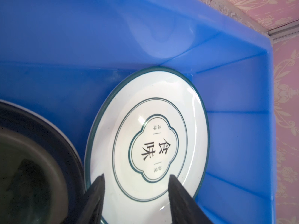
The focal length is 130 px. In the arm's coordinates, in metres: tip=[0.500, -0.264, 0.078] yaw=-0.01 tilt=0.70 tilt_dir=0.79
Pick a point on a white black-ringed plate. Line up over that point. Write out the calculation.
White black-ringed plate: pixel (152, 135)
Spot straight below the gripper: (116, 164)
Offset right in the image ~ 0.048 m
Offset up in the image ~ 0.021 m
Image right, in the arm's axes = (cos(yaw), sin(yaw)) = (cos(-0.01), sin(-0.01)) = (1.000, -0.010)
Image up, in the arm's axes = (-sin(yaw), cos(yaw)) = (0.010, 1.000)
Move = offset right * image right + offset up * image up = 0.048 * (1.000, -0.010) + 0.021 * (0.010, 1.000) = (0.048, 0.021) m
Goal = tip + move = (0.500, -0.264) + (0.048, 0.021) = (0.548, -0.243) m
Distance to move = sqrt(0.048**2 + 0.021**2) = 0.052 m
Lined up already (within 0.02 m)? 0.052 >= 0.02, so no
